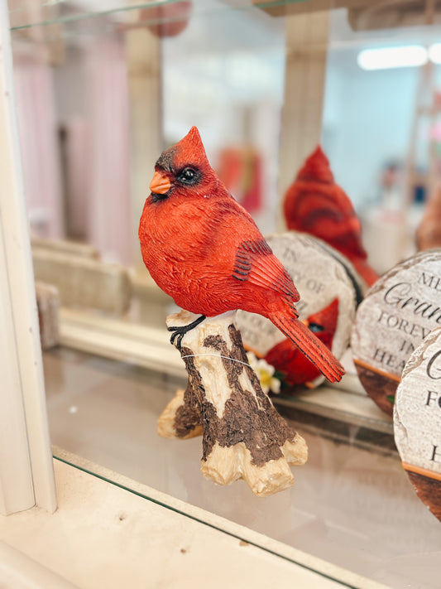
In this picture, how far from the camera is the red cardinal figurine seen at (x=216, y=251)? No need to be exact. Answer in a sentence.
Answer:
It's 36 centimetres away.
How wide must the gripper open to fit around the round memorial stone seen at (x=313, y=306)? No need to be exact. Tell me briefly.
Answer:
Approximately 10 centimetres.
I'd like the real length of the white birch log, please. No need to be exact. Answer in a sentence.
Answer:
That's around 12 centimetres.
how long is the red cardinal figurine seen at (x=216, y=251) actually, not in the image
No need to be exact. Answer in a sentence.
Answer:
I'd say 15 centimetres.
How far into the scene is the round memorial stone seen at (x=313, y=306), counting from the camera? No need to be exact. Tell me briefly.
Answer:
Approximately 47 centimetres.
